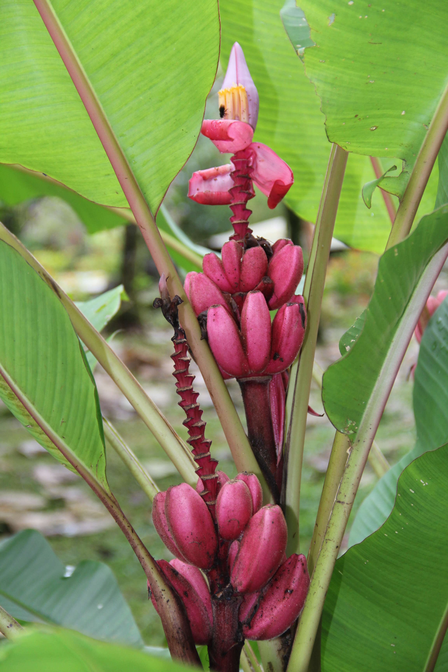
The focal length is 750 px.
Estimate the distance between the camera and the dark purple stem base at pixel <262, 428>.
67.2 cm
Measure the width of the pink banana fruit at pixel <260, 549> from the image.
3.4 cm
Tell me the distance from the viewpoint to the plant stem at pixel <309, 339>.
68.7 cm
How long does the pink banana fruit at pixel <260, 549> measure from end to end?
7.2 cm
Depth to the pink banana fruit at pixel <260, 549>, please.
57.5 cm
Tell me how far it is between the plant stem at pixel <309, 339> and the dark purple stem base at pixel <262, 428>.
9.2 cm
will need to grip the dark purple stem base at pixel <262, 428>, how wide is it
2.3 cm
